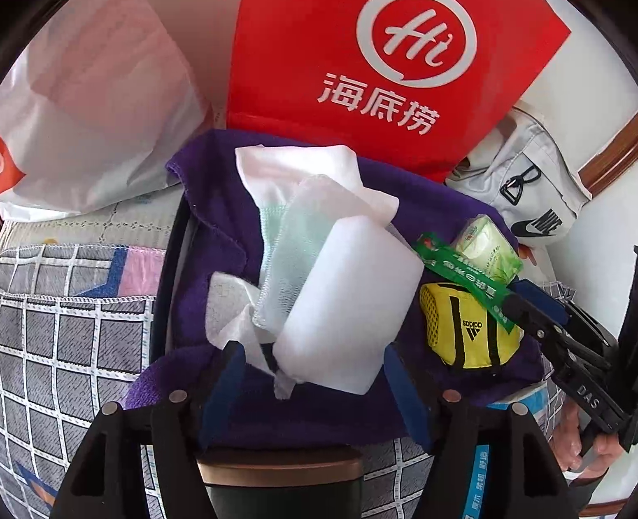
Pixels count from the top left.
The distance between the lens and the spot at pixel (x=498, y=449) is 5 cm.
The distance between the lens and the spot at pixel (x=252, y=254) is 17 cm.
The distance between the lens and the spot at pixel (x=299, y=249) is 13 cm.
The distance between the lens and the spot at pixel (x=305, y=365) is 11 cm.
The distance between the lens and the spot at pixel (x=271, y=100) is 16 cm.
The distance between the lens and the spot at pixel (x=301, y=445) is 10 cm.
